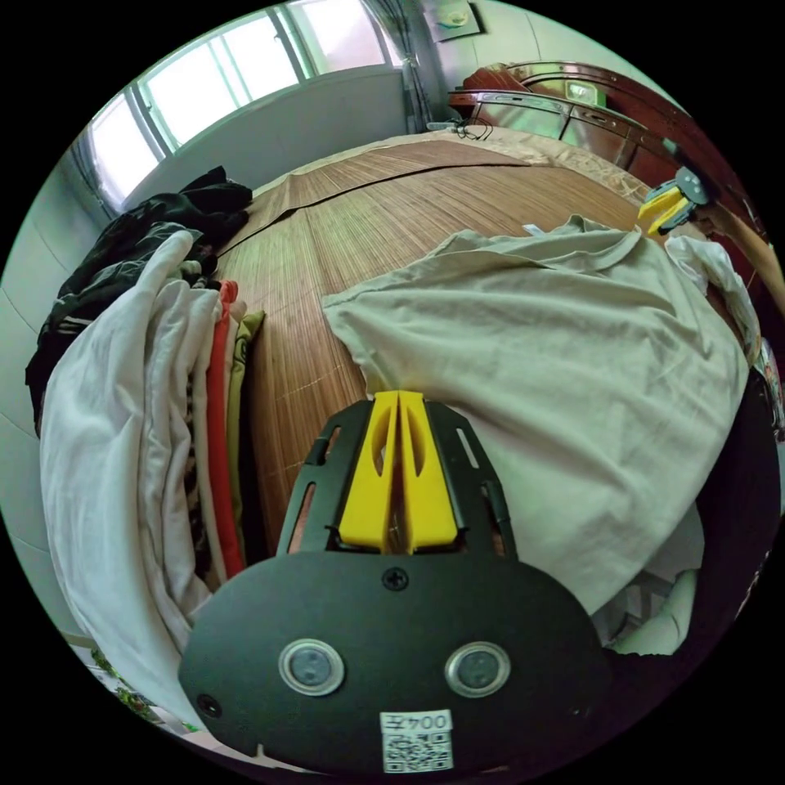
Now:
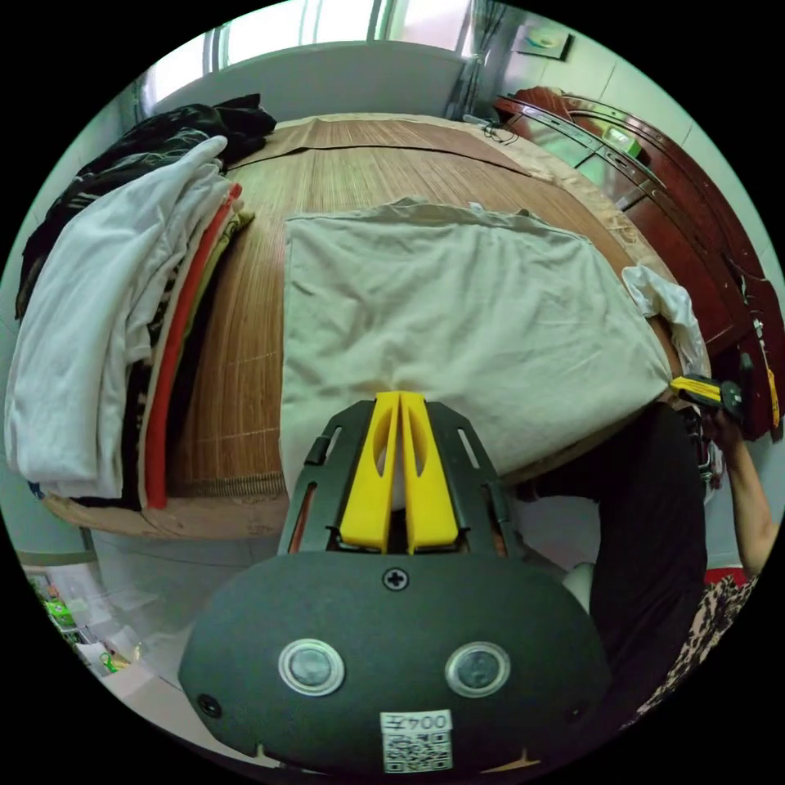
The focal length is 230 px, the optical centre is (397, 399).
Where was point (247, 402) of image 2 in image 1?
hidden
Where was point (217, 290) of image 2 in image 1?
[253, 438]
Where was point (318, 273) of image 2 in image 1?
hidden
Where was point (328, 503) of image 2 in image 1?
on the gripper
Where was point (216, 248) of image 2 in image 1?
[232, 384]
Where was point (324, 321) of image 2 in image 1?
hidden
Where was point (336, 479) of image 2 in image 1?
on the gripper
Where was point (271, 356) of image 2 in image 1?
hidden
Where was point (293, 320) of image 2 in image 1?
hidden
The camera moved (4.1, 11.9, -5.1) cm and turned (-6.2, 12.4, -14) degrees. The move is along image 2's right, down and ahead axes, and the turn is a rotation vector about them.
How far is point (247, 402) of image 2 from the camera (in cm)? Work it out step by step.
Match in image 1: hidden, so can't triangulate
Depth ≈ 18.9 cm
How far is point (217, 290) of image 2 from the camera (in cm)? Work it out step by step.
Match in image 1: (253, 438)
Lens distortion: too large to triangulate
Depth ≈ 22.7 cm
